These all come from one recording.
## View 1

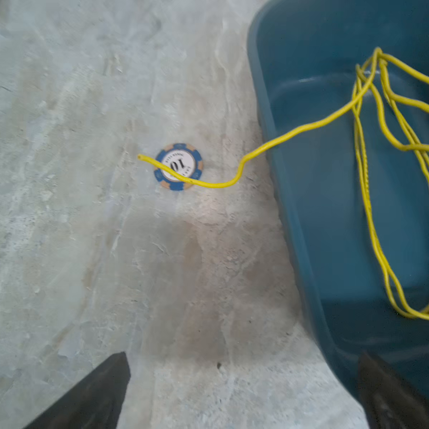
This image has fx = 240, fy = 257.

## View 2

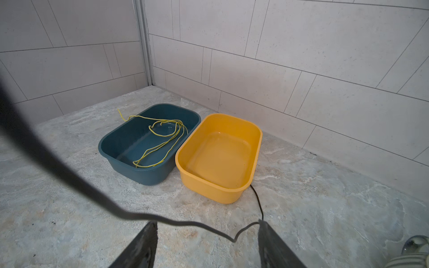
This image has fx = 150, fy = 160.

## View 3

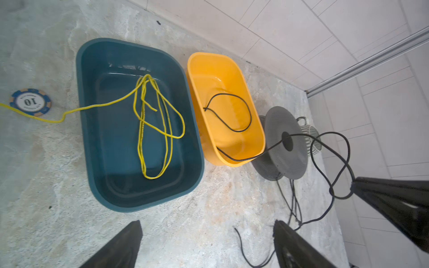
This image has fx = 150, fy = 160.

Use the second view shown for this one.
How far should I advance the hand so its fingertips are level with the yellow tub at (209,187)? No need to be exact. About 0.15 metres
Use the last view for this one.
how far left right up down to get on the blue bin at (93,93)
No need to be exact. 0.18 metres left; 0.05 metres up
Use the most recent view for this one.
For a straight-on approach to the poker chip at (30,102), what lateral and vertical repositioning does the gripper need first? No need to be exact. 0.25 metres left; 0.04 metres up
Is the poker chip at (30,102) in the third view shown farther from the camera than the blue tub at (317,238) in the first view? Yes
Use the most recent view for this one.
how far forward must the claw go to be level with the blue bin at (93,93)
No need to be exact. About 0.20 metres
